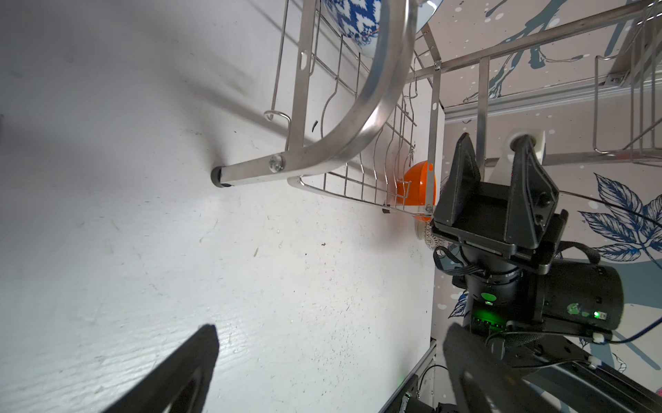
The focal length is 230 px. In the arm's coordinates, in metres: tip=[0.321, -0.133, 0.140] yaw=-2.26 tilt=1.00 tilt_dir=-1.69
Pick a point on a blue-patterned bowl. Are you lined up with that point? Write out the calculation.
Blue-patterned bowl: at (355, 14)
Where the gripper would land if lowered straight down: (189, 276)
Offset right in the picture ≈ 0.082 m
Offset up in the picture ≈ 0.188 m
Picture right, in the arm's axes = (cos(yaw), sin(yaw)) = (cos(-2.26), sin(-2.26)) = (-0.636, -0.772)
Picture up, in the arm's axes = (-sin(yaw), cos(yaw)) = (0.772, -0.636)
Move = offset right · picture right + offset up · picture up = 0.082 · (-0.636, -0.772) + 0.188 · (0.772, -0.636) = (0.093, -0.183) m
Target = tip + move = (0.321, -0.133) + (0.093, -0.183) = (0.414, -0.316) m
Distance to move = √(0.093² + (-0.183)²) = 0.205 m
Lined up (within 0.02 m)? 0.205 ≥ 0.02, so no
